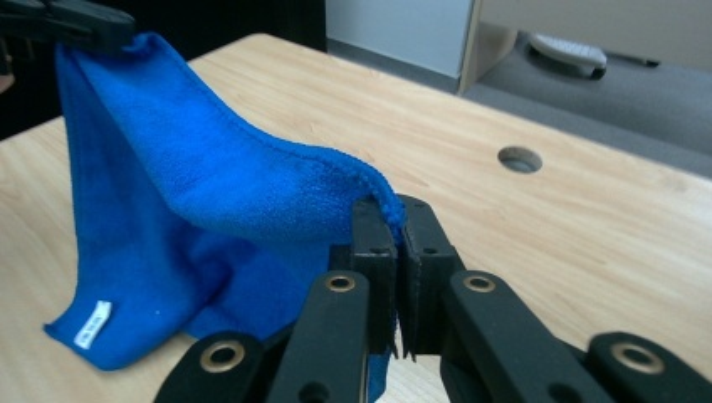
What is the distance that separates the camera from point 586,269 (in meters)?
0.32

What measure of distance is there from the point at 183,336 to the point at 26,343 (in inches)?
4.86

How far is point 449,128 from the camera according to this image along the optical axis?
47.0 centimetres

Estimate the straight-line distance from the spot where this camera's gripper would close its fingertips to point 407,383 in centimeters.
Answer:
19.1

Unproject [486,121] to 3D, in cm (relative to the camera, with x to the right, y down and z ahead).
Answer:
(17.2, -10.5, 48.0)

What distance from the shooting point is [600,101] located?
1.56m

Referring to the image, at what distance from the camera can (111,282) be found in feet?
0.91

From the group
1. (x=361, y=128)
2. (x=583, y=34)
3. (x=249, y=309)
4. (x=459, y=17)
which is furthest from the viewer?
(x=459, y=17)

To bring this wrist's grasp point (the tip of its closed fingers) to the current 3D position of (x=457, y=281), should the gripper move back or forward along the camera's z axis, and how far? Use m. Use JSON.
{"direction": "back", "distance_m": 0.043}

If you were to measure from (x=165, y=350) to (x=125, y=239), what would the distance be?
0.09 m

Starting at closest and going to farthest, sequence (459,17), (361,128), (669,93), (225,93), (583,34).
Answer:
(361,128) < (225,93) < (583,34) < (459,17) < (669,93)

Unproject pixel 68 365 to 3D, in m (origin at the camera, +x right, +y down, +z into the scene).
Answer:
(-0.215, 0.123, 0.272)

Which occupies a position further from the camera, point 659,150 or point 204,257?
point 659,150

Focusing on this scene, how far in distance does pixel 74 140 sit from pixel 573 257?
402mm

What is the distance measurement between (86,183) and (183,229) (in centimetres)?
7.0

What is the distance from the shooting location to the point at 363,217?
3.69 inches

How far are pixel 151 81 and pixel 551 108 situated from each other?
5.439 ft

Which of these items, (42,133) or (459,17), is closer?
(42,133)

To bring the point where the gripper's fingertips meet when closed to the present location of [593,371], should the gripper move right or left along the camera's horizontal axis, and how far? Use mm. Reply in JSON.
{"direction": "right", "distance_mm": 26}

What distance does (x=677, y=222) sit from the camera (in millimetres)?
352

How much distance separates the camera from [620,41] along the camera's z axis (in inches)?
47.78

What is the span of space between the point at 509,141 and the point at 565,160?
0.213ft

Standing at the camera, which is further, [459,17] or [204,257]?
[459,17]

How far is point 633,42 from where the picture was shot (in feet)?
3.92

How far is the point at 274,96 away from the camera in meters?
0.54

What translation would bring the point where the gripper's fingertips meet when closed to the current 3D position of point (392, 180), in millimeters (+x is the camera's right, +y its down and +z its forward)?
(32, -29, 293)

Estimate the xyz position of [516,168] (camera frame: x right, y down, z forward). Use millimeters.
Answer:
(183, -37, 413)
